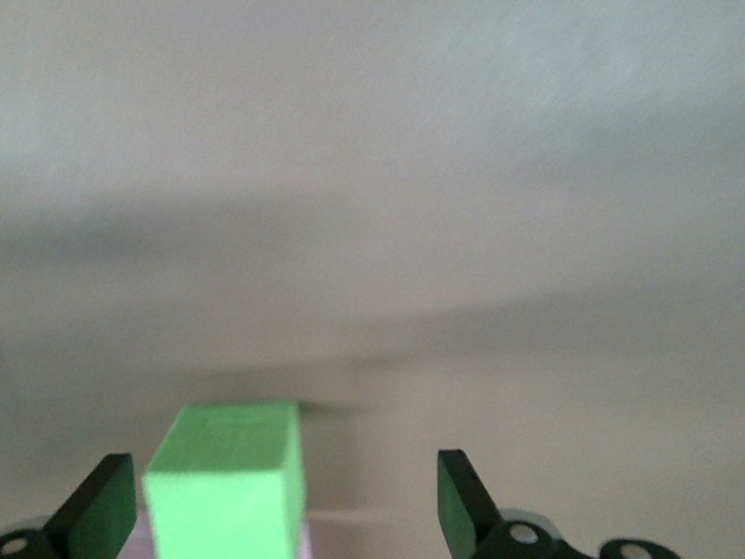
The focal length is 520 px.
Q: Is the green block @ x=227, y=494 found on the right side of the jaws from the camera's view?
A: Nope.
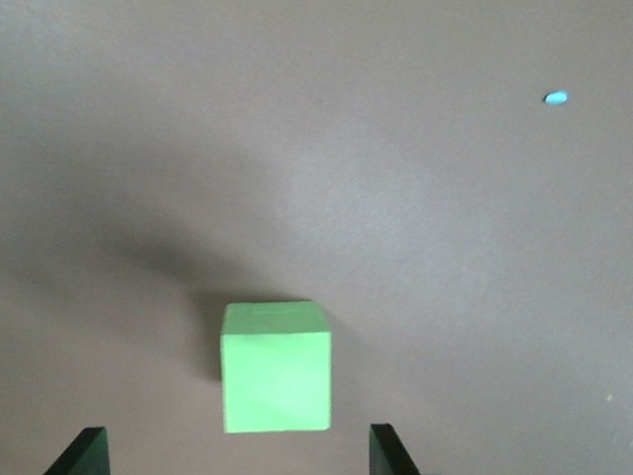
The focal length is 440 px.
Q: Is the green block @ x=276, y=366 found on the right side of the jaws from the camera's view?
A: Yep.
